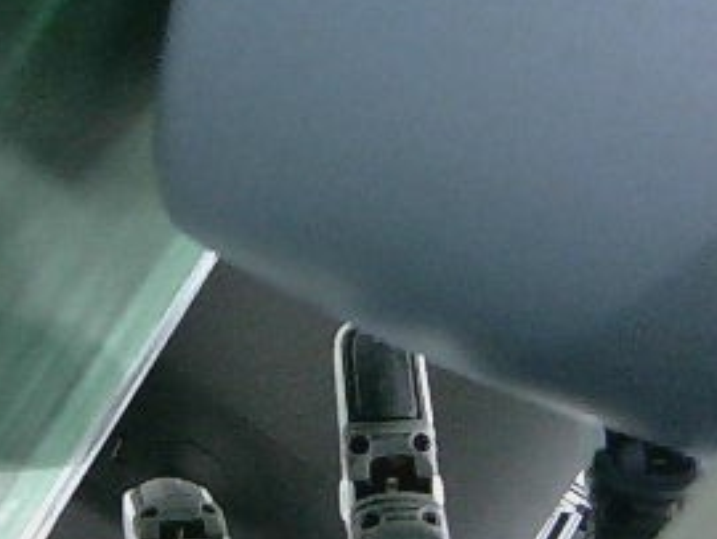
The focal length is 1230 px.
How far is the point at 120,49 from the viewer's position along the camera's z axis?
0.405 feet

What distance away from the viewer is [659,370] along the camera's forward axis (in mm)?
109

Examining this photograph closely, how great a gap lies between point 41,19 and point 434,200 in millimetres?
37

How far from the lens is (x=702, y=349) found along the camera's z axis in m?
0.105

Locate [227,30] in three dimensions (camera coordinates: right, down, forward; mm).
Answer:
(-12, -22, 111)

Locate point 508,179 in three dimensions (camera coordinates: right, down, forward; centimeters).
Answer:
(1.3, -0.8, 10.5)

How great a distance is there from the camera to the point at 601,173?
101 millimetres

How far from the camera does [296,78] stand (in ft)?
0.359

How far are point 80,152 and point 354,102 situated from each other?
3.7 cm

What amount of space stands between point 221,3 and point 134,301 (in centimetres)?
10.3

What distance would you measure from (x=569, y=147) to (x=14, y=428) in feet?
0.337

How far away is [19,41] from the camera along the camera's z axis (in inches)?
3.90

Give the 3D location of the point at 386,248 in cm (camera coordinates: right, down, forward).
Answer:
(0.3, -0.2, 11.4)

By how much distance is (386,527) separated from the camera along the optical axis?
221mm

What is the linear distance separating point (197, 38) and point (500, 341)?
40 mm

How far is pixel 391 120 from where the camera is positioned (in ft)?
0.351

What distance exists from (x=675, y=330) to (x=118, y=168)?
0.071m

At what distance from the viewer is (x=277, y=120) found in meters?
0.112
